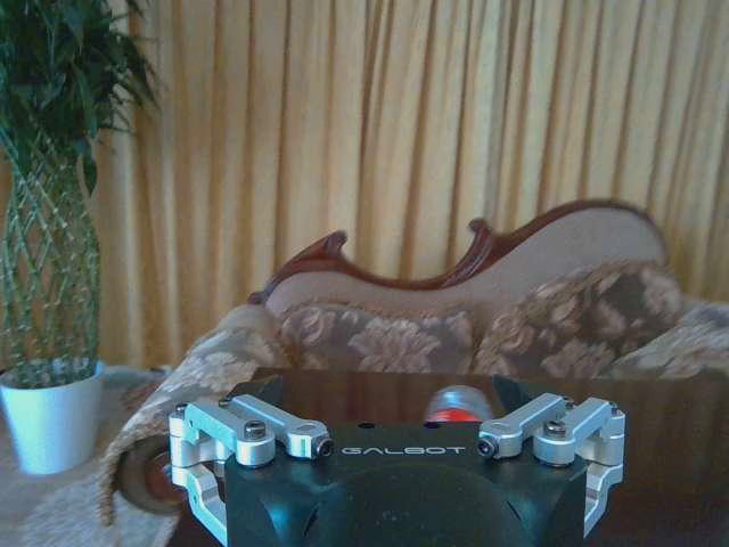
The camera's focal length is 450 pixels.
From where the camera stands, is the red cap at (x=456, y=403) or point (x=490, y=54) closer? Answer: Going with the red cap at (x=456, y=403).
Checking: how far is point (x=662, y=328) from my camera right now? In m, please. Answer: It's about 1.552 m away.
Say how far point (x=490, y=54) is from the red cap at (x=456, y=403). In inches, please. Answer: About 86.1 in apart.
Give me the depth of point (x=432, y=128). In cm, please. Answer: Depth: 223.1 cm.
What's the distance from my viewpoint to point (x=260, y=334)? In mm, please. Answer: 1435 mm, roughly.
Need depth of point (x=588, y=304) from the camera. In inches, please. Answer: Around 62.0 in.
